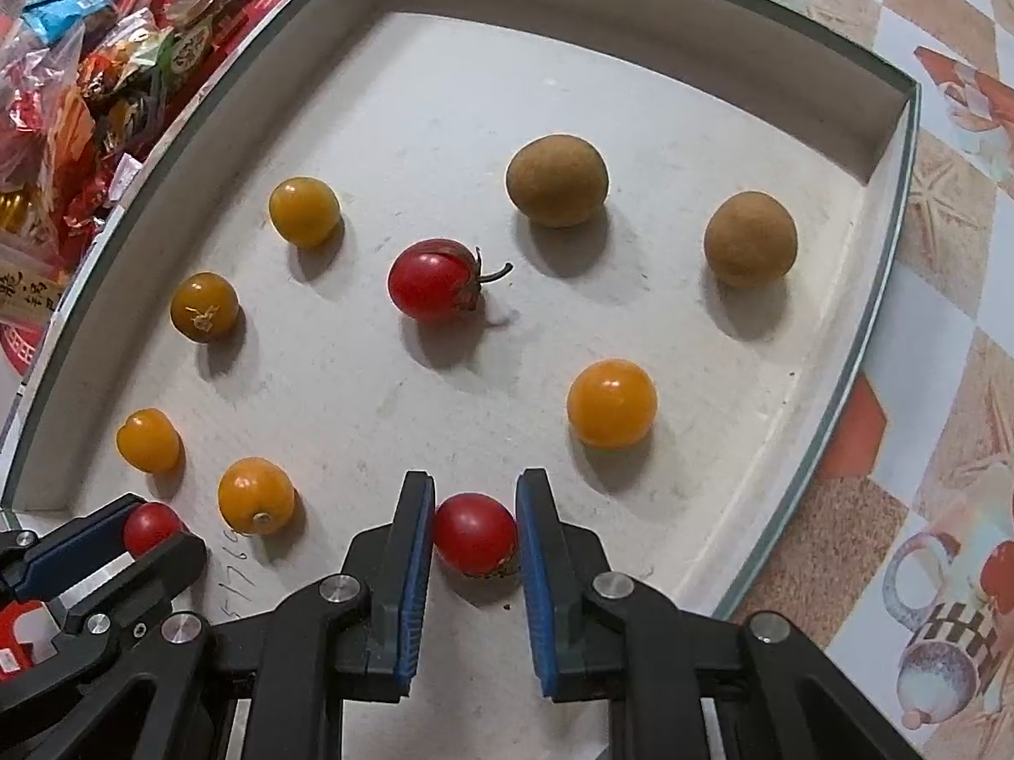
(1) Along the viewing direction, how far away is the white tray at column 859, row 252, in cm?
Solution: Looks like 11.3 centimeters.
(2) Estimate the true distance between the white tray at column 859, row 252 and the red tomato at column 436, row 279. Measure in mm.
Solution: Straight line: 116 millimeters.
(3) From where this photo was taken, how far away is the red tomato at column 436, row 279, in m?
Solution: 0.126 meters from the camera.
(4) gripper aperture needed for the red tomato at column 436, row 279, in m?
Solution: I'd estimate 0.025 meters.
